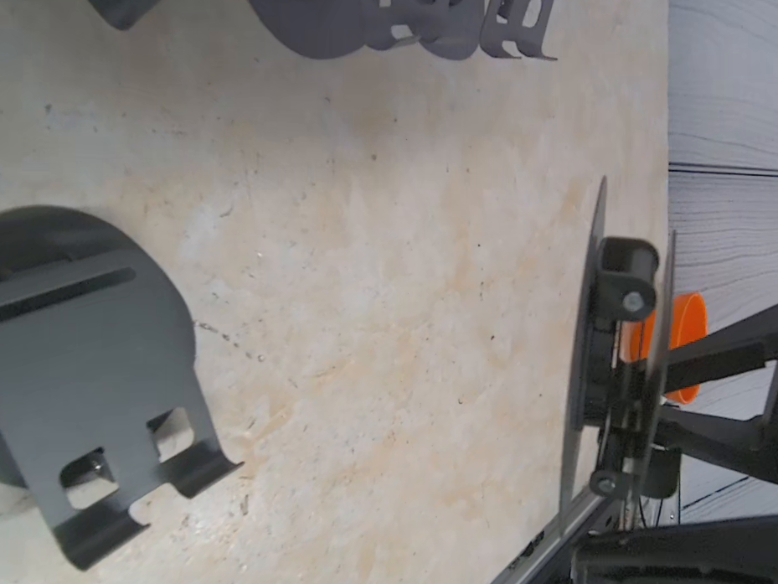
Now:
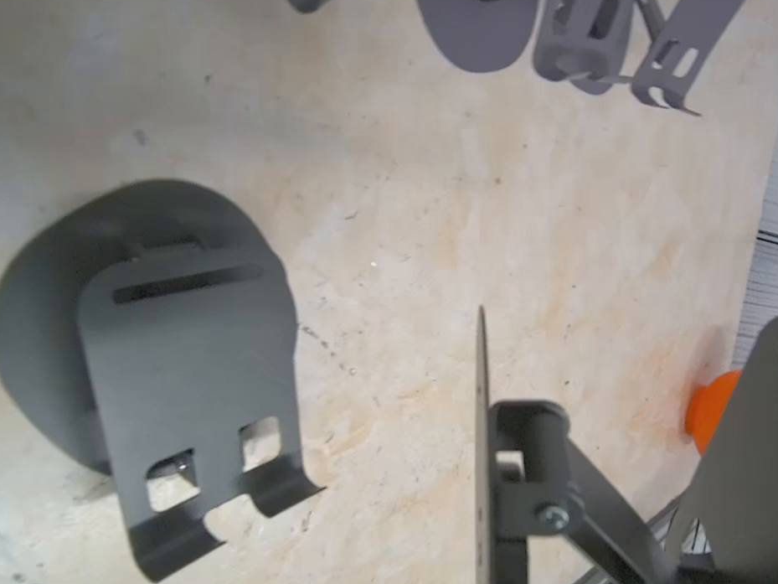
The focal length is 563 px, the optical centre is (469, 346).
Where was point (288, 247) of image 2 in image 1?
[167, 252]
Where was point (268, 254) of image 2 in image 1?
[145, 260]
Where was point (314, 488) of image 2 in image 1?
[233, 465]
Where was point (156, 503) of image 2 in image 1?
[76, 503]
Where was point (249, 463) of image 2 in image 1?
[165, 455]
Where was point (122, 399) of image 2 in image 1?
[19, 410]
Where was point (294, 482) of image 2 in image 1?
[214, 463]
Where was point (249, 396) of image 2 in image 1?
[147, 389]
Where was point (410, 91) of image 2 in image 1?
[263, 87]
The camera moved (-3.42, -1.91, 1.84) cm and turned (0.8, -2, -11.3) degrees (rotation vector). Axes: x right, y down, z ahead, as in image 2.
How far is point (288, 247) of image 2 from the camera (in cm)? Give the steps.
In image 1: (167, 252)
Lens distortion: small
Corrected for the turn = (167, 252) rotated by (-0.8, 2, 11.3) degrees = (215, 207)
Disparity in x = 215 - 288 = -73 px
Pixels from centre = 215 - 469 = -254 px
Depth = (focal length * move right - pixels from centre * move ahead) / disparity = (563 * (-3.42) - (-254) * 1.84) / (-73) = (-1925.46 - (-467.36)) / (-73) = -1458.1 / (-73) = 20.0 cm
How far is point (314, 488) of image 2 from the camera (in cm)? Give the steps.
In image 1: (233, 465)
Lens distortion: small, but non-square pixels can throw off triangulation
Depth by eye: about 19.7 cm
